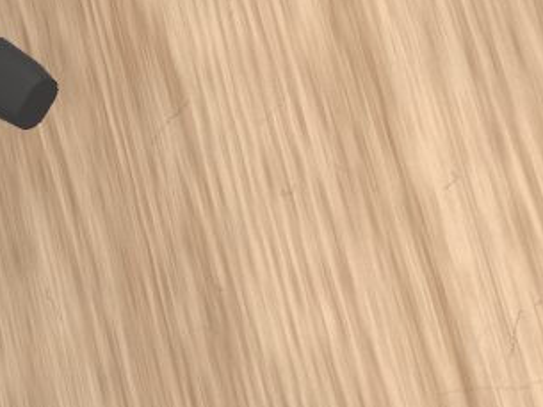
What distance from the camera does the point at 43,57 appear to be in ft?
0.693

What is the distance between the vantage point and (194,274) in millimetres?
194

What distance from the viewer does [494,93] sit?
17.6 centimetres

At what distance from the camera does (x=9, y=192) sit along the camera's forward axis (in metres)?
0.211
